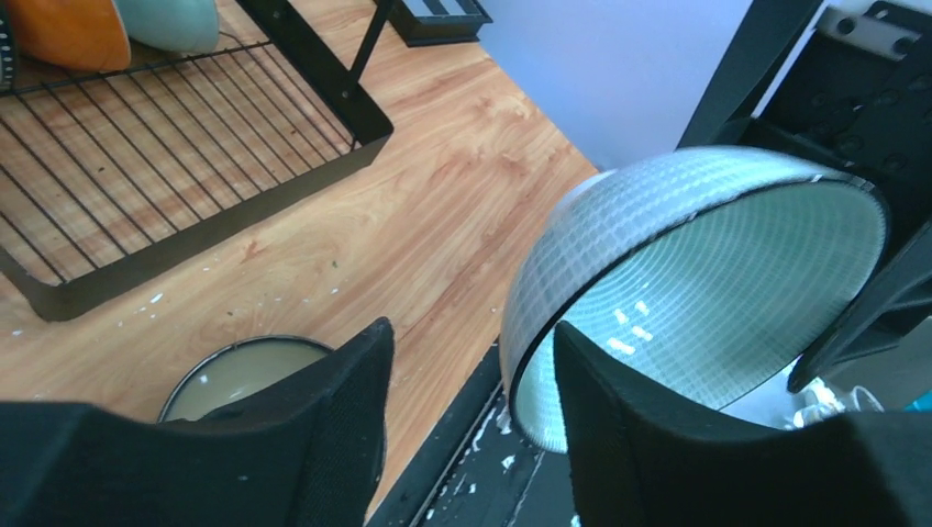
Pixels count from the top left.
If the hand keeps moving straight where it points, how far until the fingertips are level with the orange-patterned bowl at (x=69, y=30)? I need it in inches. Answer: 8.6 in.
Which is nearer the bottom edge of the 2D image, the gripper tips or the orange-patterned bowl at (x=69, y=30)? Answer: The gripper tips.
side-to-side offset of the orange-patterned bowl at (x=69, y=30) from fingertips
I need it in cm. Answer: Left: 25.8 cm.
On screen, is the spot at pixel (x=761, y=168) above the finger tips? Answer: Yes.
